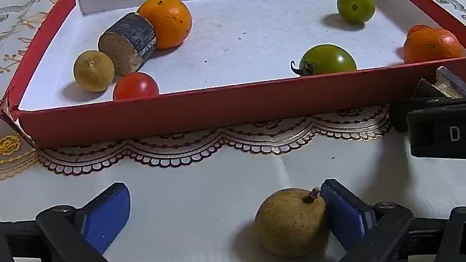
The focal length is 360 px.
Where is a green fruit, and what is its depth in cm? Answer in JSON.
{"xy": [357, 8], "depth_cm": 28.0}
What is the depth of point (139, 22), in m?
0.237
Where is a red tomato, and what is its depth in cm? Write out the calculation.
Position in the image: (134, 85)
Edges: (114, 88), (156, 83)
Span in pixels = √((156 - 114)² + (88 - 83)²) = 42 px
True span ≈ 2.4 cm
Distance = focal length × true span / span in pixels = 360 × 2.4 / 42 = 20.6 cm
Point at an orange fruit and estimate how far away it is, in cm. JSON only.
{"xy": [169, 16], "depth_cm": 25.0}
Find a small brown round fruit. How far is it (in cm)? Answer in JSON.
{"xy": [290, 221], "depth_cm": 12.2}
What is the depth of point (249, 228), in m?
0.150
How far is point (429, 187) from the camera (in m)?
0.159
